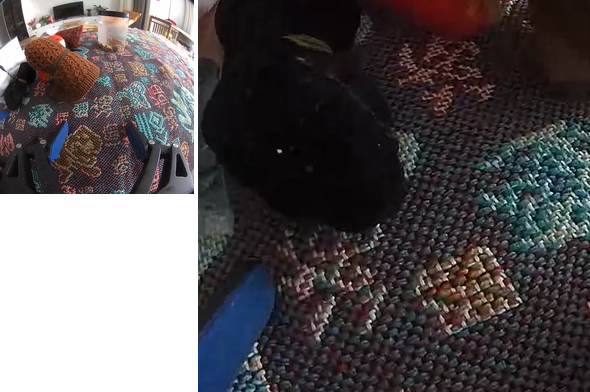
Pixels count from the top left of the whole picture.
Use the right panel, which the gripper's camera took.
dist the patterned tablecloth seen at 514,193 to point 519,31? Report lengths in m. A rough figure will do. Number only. 0.08
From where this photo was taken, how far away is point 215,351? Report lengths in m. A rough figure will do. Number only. 0.09
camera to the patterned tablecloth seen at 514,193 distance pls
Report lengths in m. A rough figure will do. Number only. 0.12
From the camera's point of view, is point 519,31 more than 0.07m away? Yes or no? yes
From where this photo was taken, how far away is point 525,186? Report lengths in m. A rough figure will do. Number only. 0.12
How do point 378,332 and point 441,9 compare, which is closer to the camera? point 378,332
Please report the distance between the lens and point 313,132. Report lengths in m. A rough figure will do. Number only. 0.10
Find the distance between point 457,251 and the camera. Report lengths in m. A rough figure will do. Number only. 0.12
